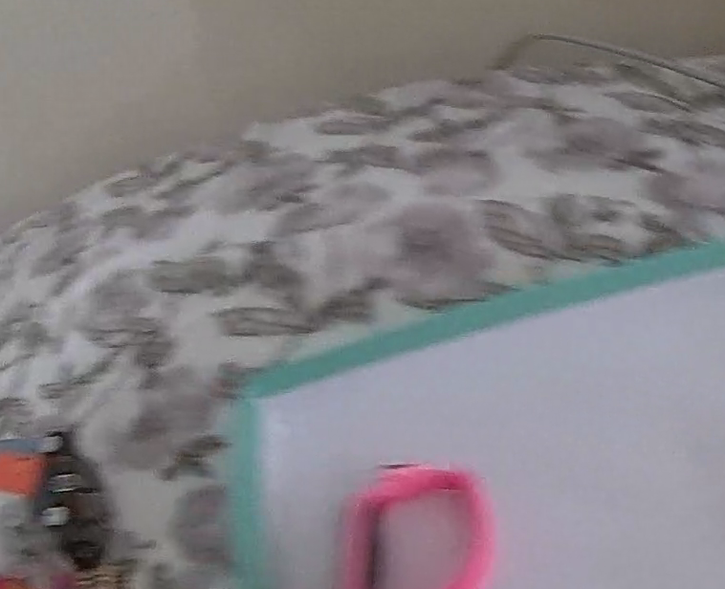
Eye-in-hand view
- Find the depth of the point at (607, 381). In cm, please. Answer in a sentence.
- The distance from the camera to the point at (607, 381) is 21.7 centimetres.
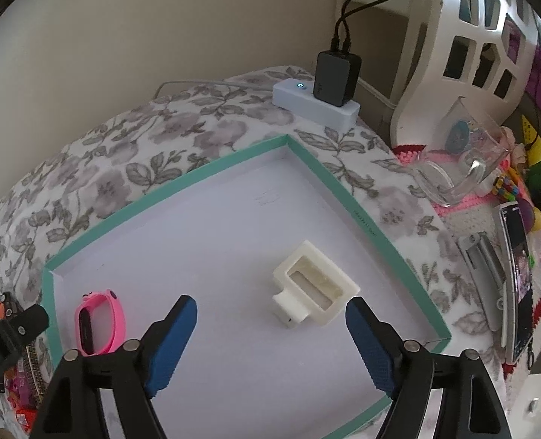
- Find the depth of the point at (232, 288). In cm, please. Answer in a sentence.
- The distance from the camera to the point at (232, 288) is 16.9 centimetres.
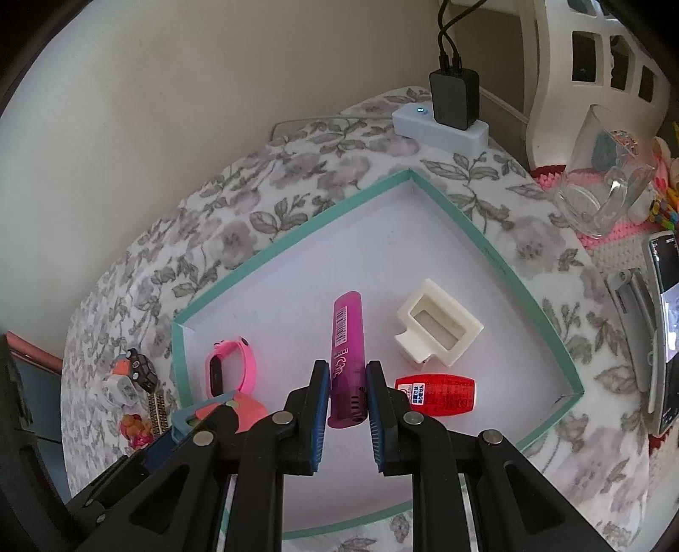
- Find the depth of the point at (363, 375). In cm, please. Answer in a sentence.
- The distance from the camera to the point at (363, 375) is 11.5 centimetres.
